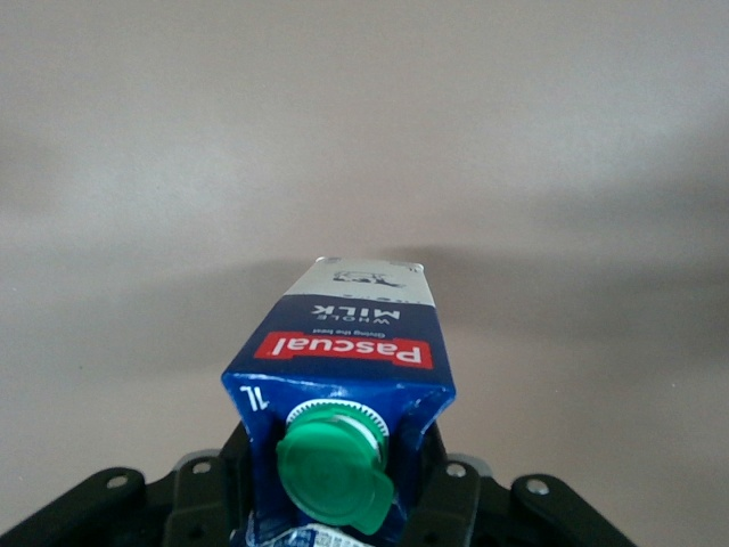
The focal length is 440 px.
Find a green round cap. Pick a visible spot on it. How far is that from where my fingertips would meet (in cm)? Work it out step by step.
Where the fingertips would meet: pixel (340, 445), depth ≈ 16.4 cm
Green round cap: pixel (333, 449), depth ≈ 12.1 cm
Forward = object depth - fingertip depth = 12.1 - 16.4 = -4.3 cm
Right of the fingertips ≈ 0.1 cm
Down from the fingertips ≈ -1.5 cm
Distance = √(forward² + right² + down²) = √((-4.3)² + 0.1² + (-1.5)²) = 4.6 cm
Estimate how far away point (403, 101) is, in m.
0.409
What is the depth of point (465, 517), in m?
0.091
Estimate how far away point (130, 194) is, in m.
0.429
